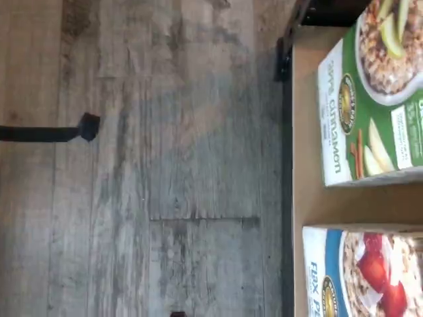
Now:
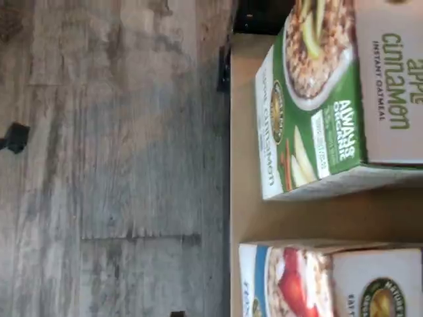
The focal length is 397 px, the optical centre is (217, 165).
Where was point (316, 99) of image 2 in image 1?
[397, 95]
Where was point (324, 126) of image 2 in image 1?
[406, 121]
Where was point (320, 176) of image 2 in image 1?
[399, 167]
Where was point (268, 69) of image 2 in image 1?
[336, 61]
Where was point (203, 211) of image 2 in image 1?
[261, 195]
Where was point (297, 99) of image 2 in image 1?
[374, 93]
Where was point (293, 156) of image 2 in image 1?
[367, 146]
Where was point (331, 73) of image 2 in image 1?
[416, 73]
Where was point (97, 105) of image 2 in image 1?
[161, 95]
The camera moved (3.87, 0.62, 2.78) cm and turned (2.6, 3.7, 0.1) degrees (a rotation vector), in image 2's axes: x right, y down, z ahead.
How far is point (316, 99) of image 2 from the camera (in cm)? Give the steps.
Same point in image 1: (397, 95)
Lens distortion: small
Corrected for the turn = (397, 95) rotated by (-2.6, -3.7, -0.1) degrees = (366, 115)
Disparity in x = 366 − 316 = 50 px
Pixels from centre = 366 − 217 = 149 px
Depth = (focal length × move right − pixels from centre × move ahead) ÷ disparity = (397 × 3.87 − 149 × 2.78) ÷ 50 = (1536.39 − 414.22) ÷ 50 = 1122.17 ÷ 50 = 22.4 cm
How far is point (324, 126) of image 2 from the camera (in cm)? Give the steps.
Same point in image 1: (406, 121)
Lens distortion: small
Corrected for the turn = (406, 121) rotated by (-2.6, -3.7, -0.1) degrees = (375, 140)
Disparity in x = 375 − 324 = 51 px
Pixels from centre = 375 − 217 = 158 px
Depth = (focal length × move right − pixels from centre × move ahead) ÷ disparity = (397 × 3.87 − 158 × 2.78) ÷ 51 = (1536.39 − 439.24) ÷ 51 = 1097.15 ÷ 51 = 21.5 cm
